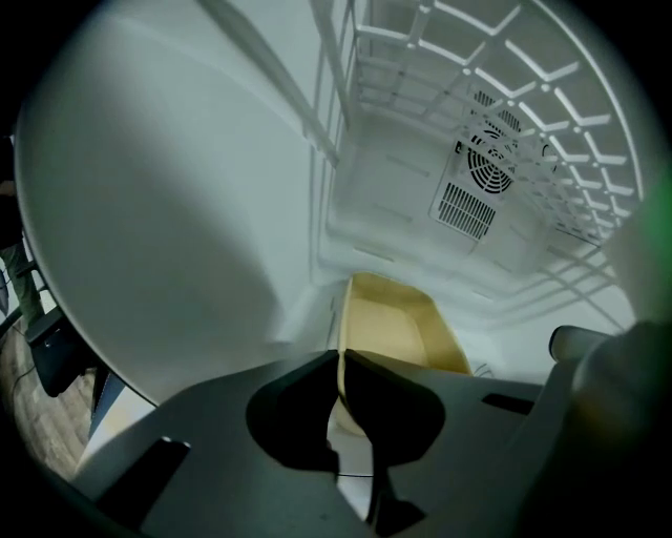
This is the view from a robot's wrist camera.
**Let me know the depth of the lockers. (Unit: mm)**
not in view

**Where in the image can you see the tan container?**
(394, 319)

